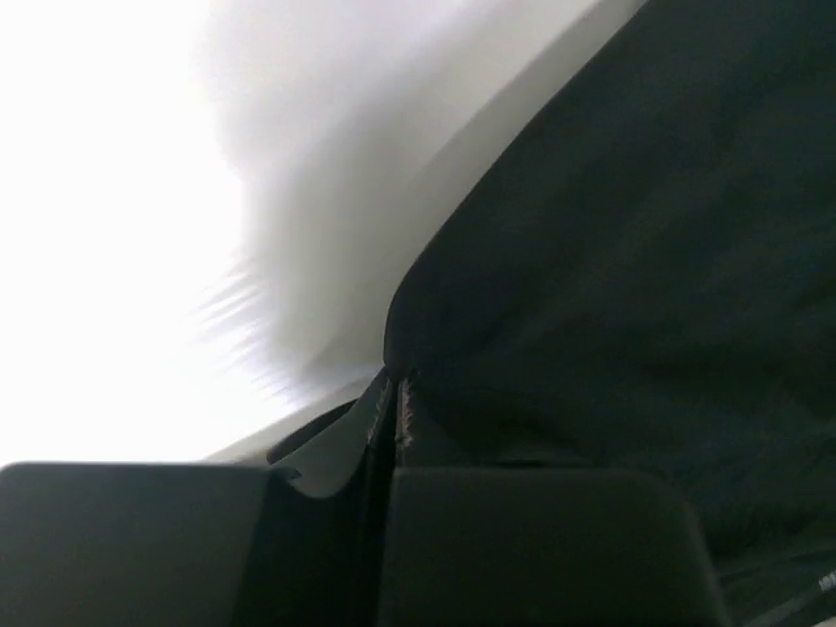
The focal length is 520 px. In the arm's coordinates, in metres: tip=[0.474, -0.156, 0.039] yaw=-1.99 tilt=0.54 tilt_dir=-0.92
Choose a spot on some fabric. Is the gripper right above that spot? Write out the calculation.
Fabric: pixel (619, 306)
Going straight down, the gripper lands at: (382, 344)
Gap right in the image ≈ 0.082 m
Gap up in the image ≈ 0.008 m
Image right, in the arm's axes = (cos(yaw), sin(yaw)) = (cos(-1.99), sin(-1.99)) = (-0.407, -0.913)
Image up, in the arm's axes = (-sin(yaw), cos(yaw)) = (0.913, -0.407)
Move = gap right × image right + gap up × image up = 0.082 × (-0.407, -0.913) + 0.008 × (0.913, -0.407) = (-0.026, -0.078) m
New position = tip + move = (0.474, -0.156) + (-0.026, -0.078) = (0.448, -0.234) m
Distance to move = √((-0.026)² + (-0.078)²) = 0.082 m
Lined up (within 0.02 m)? 0.082 ≥ 0.02, so no
